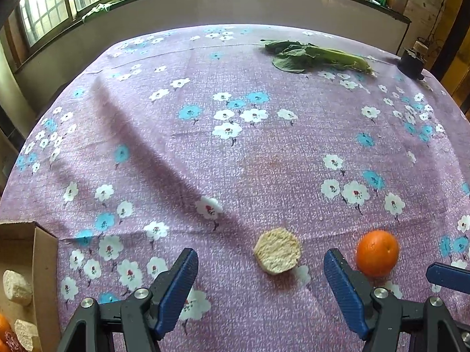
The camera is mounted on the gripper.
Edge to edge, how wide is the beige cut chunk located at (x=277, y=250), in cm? 3.0 centimeters
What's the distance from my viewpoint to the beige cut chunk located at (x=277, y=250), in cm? 12.5 centimeters
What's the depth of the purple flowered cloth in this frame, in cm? 18.4 centimeters
